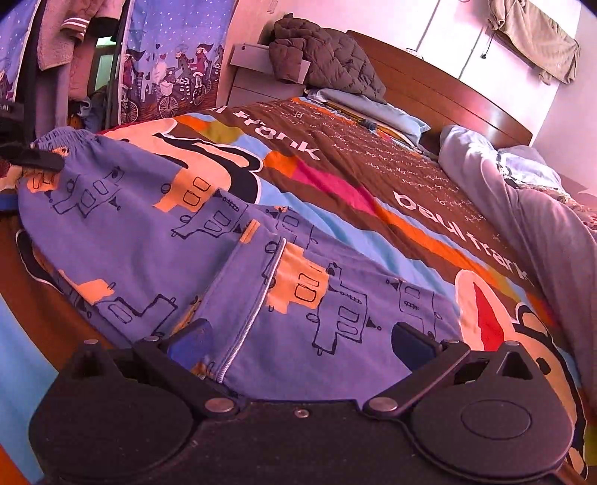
Check: pixel x=491, y=130 nearer than 3 m to camera?
Answer: Yes.
Tell me the depth offset from pixel x=178, y=304 to pixel x=181, y=83. Tell me briefly.
Answer: The gap is 0.656 m.
Which is the far one, pixel x=284, y=204 or pixel x=265, y=333? Tell me briefly.
Answer: Pixel x=284, y=204 is further away.
When you look at this picture and think about how far things are from the camera, which would you say is nearer, pixel x=284, y=109 or pixel x=518, y=148? Tell me briefly.
Answer: Pixel x=284, y=109.
Measure how far pixel x=518, y=148 and pixel x=284, y=109 are from each other. Tell me briefly.
Answer: It comes to 1.476 m.
Quick check: how far is pixel x=181, y=83 from pixel x=284, y=204? Tell me briefly.
Answer: 0.867 m or so.
